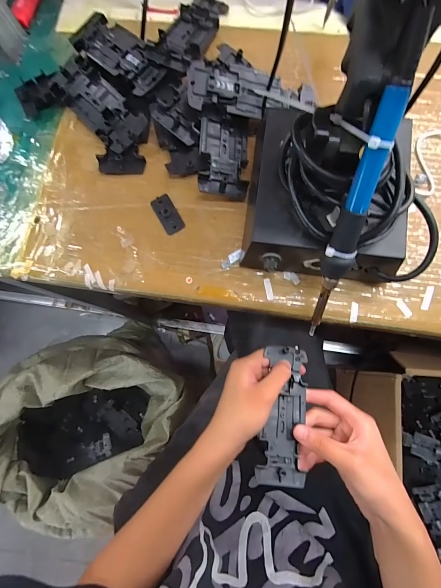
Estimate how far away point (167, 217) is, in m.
0.29
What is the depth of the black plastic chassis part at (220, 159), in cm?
29.5
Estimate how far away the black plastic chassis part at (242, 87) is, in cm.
29.2
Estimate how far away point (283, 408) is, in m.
0.29
